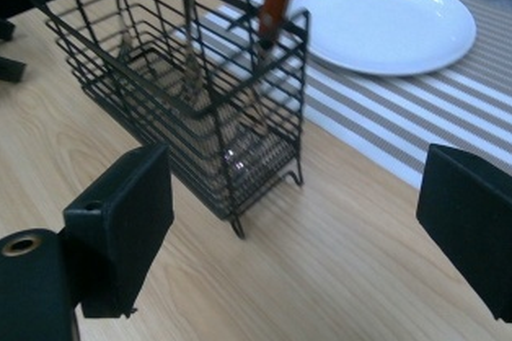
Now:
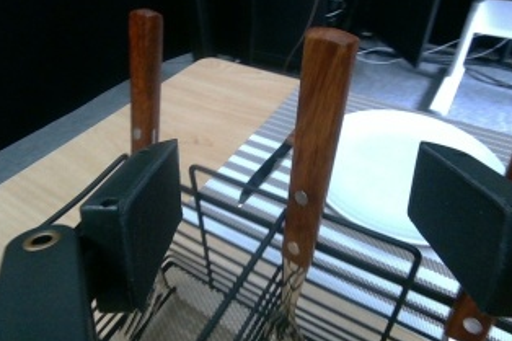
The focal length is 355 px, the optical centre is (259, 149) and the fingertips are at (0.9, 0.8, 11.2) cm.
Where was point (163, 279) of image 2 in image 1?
[144, 59]
